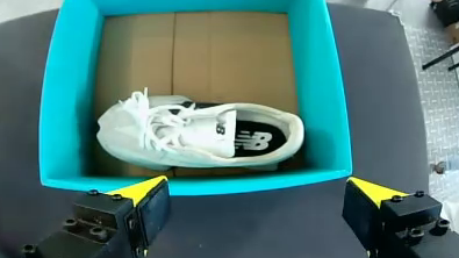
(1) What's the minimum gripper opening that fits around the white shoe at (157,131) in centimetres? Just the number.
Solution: 7.2
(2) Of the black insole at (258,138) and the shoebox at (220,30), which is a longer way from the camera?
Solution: shoebox
